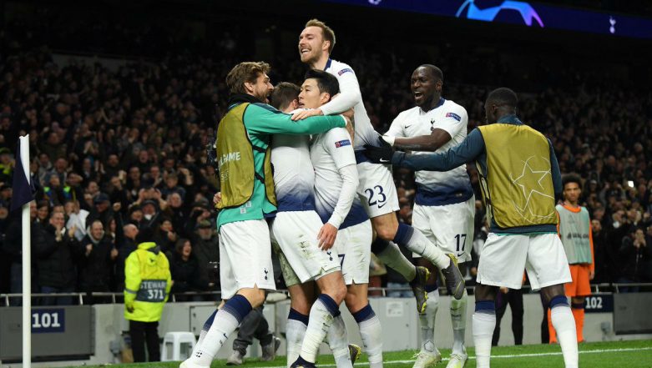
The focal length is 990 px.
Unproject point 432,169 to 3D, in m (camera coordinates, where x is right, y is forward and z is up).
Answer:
(0.87, 7.99, 0.12)

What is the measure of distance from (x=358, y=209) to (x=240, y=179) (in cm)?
102

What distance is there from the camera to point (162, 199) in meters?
16.5

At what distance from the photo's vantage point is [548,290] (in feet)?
24.9

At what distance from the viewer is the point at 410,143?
28.4 ft

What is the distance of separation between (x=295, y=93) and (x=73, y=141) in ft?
35.8

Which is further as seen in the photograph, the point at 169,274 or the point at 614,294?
the point at 614,294

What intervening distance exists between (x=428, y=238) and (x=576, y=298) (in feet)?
17.3

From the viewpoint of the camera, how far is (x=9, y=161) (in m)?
16.5

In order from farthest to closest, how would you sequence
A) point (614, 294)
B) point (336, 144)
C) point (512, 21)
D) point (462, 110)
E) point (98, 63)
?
point (512, 21) → point (98, 63) → point (614, 294) → point (462, 110) → point (336, 144)

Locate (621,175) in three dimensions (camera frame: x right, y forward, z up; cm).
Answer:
(773, 2578, 22)

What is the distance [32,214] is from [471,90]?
18.6 m

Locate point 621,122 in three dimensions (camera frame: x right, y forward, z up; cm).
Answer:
(912, 3042, 191)

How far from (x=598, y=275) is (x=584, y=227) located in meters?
5.56

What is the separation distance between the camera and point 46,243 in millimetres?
14047

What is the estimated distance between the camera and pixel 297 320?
7664mm

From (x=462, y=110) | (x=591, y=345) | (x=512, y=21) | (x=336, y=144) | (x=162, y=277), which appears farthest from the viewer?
(x=512, y=21)

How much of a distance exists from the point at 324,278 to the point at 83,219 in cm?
894

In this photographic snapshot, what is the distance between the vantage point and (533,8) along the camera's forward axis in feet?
89.6

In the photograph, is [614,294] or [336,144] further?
[614,294]

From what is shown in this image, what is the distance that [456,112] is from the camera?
901cm

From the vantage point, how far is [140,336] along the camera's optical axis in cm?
1422

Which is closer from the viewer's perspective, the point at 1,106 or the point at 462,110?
the point at 462,110
